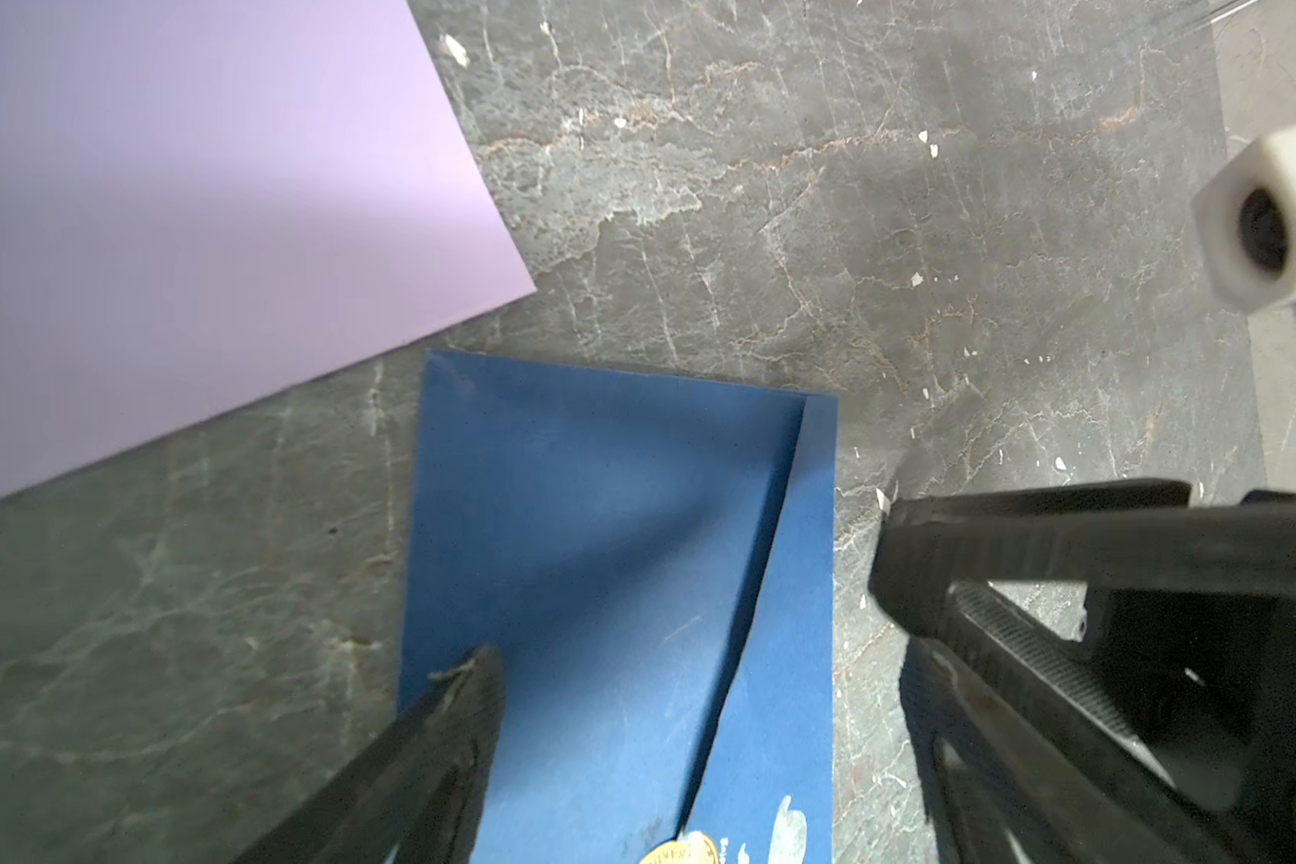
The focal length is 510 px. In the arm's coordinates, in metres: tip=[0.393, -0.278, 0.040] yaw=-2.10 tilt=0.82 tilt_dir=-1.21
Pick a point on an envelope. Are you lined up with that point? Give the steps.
Envelope: pixel (621, 546)
Where the gripper would land, going straight down: (644, 642)
Error right in the image ≈ -0.006 m
Error up in the image ≈ 0.021 m
Image right, in the arm's axes = (cos(yaw), sin(yaw)) = (cos(-2.10), sin(-2.10)) = (-0.505, -0.863)
Image up, in the arm's axes = (-sin(yaw), cos(yaw)) = (0.863, -0.505)
Move = error right * image right + error up * image up = -0.006 * (-0.505, -0.863) + 0.021 * (0.863, -0.505) = (0.021, -0.005) m
Target = tip + move = (0.393, -0.278) + (0.021, -0.005) = (0.414, -0.283) m
Distance to move = sqrt(0.021^2 + (-0.005)^2) = 0.022 m
Lined up (within 0.02 m)? 0.022 >= 0.02, so no
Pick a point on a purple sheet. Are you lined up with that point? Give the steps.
Purple sheet: pixel (240, 217)
Where the gripper would land, going straight down: (644, 642)
Error right in the image ≈ -0.076 m
Error up in the image ≈ 0.075 m
Image right, in the arm's axes = (cos(yaw), sin(yaw)) = (cos(-2.10), sin(-2.10)) = (-0.505, -0.863)
Image up, in the arm's axes = (-sin(yaw), cos(yaw)) = (0.863, -0.505)
Move = error right * image right + error up * image up = -0.076 * (-0.505, -0.863) + 0.075 * (0.863, -0.505) = (0.103, 0.028) m
Target = tip + move = (0.393, -0.278) + (0.103, 0.028) = (0.496, -0.250) m
Distance to move = sqrt(0.103^2 + 0.028^2) = 0.107 m
Lined up (within 0.02 m)? 0.107 >= 0.02, so no
